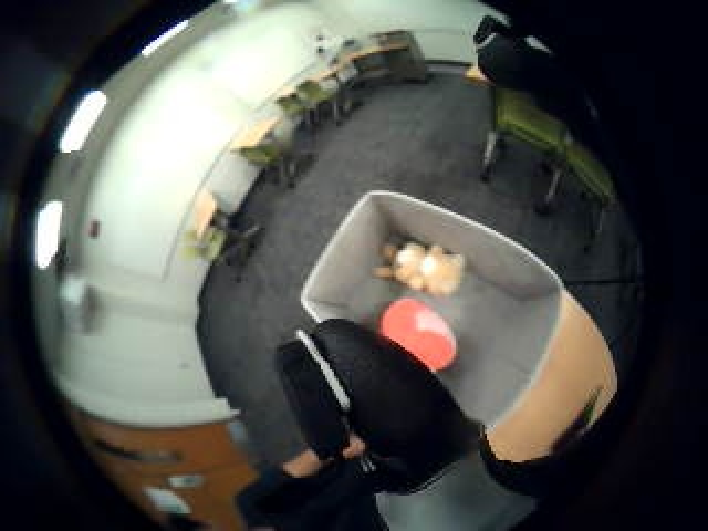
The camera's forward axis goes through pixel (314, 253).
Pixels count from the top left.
Point column 379, row 129 appears at a camera distance of 157 cm.
Point column 350, row 111 and point column 421, row 184 differ in depth, and the closer of them is point column 421, row 184.
Point column 330, row 120 is at a depth of 216 cm.
In camera coordinates, point column 264, row 253 has a depth of 200 cm.
The distance between the lens and point column 282, row 246 is 185 cm.
Point column 282, row 246 and point column 350, row 111 are 217 cm apart.
